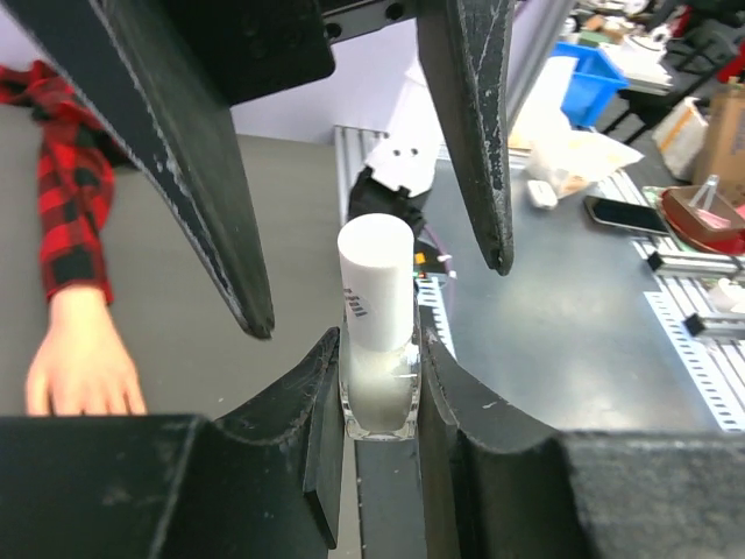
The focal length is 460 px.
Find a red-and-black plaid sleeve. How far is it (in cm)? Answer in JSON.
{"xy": [76, 174], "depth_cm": 54.6}
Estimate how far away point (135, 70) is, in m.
0.088
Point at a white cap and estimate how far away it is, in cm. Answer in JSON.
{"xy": [376, 241], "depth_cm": 9.0}
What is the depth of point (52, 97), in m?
0.577
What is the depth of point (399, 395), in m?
0.110
